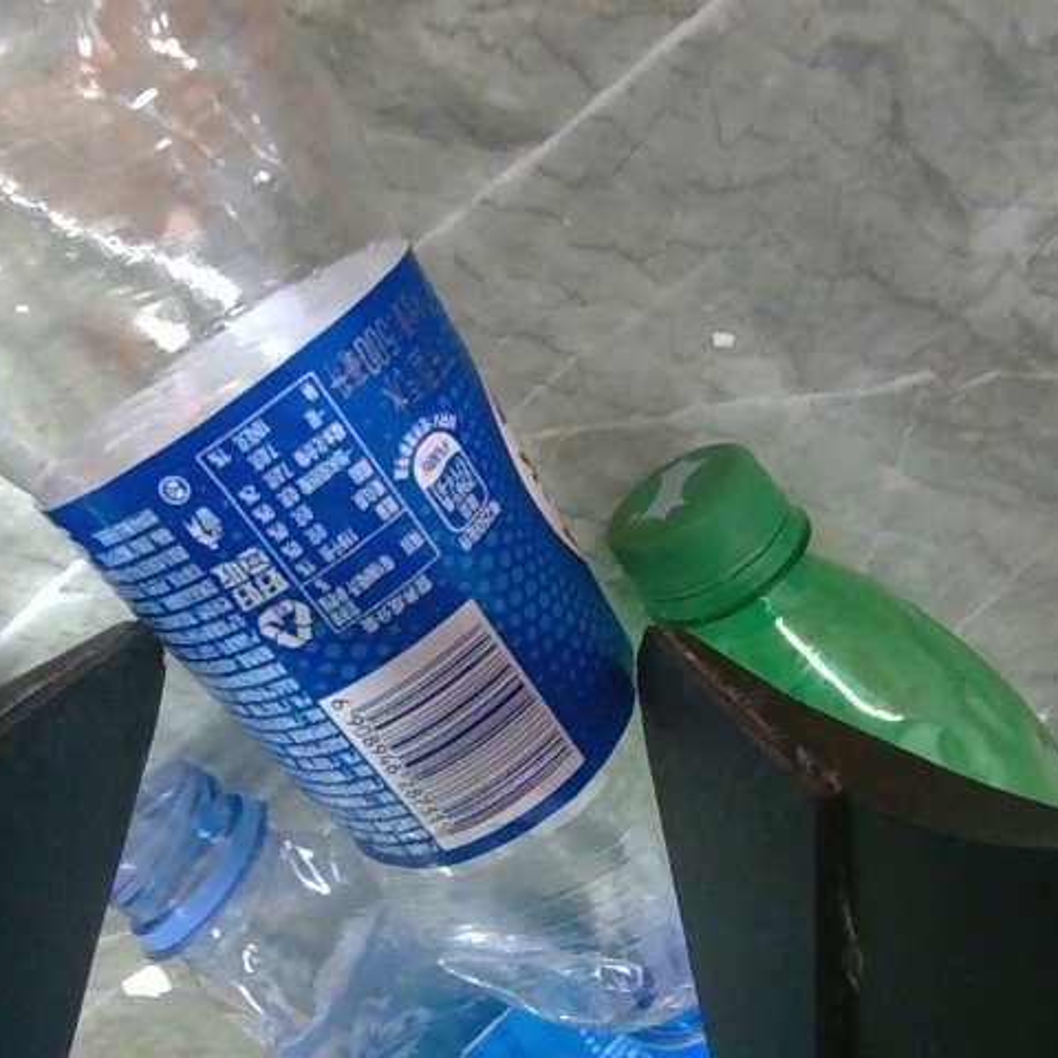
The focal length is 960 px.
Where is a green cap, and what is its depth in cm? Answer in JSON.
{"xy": [708, 530], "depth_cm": 16.1}
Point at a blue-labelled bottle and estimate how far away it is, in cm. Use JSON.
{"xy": [58, 177], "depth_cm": 14.7}
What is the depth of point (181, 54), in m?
0.14
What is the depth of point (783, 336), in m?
0.18
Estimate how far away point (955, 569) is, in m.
0.21
